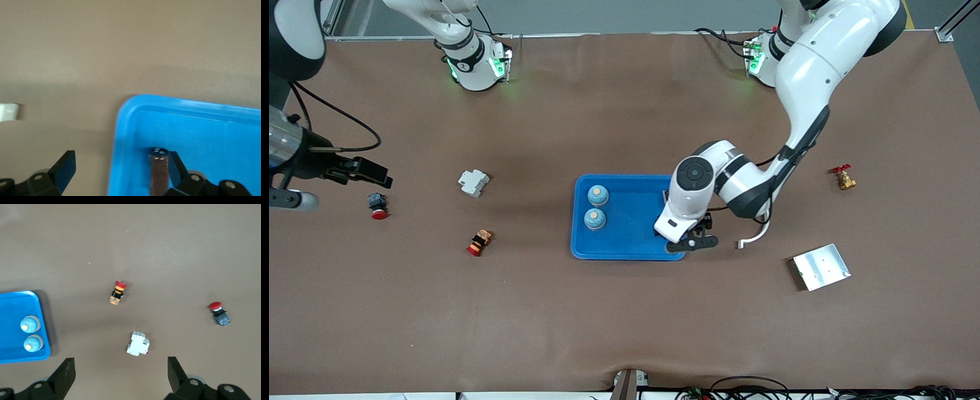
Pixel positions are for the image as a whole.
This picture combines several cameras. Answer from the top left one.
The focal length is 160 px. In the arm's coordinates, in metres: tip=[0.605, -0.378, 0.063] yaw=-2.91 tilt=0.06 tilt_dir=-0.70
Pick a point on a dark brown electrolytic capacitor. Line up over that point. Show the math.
Dark brown electrolytic capacitor: at (159, 173)
Where the gripper would land: (124, 147)
Error right in the image ≈ 0.043 m
Error up in the image ≈ -0.035 m
Image right, in the arm's axes = (cos(yaw), sin(yaw)) = (cos(-2.91), sin(-2.91)) = (-0.973, -0.230)
Image up, in the arm's axes = (-sin(yaw), cos(yaw)) = (0.230, -0.973)
Move = error right × image right + error up × image up = 0.043 × (-0.973, -0.230) + (-0.035) × (0.230, -0.973) = (-0.050, 0.024) m
New position = tip + move = (0.605, -0.378) + (-0.050, 0.024) = (0.555, -0.354) m
Length of the move = √((-0.050)² + 0.024²) = 0.055 m
Lined up before moving (within 0.02 m)? 0.055 ≥ 0.02, so no
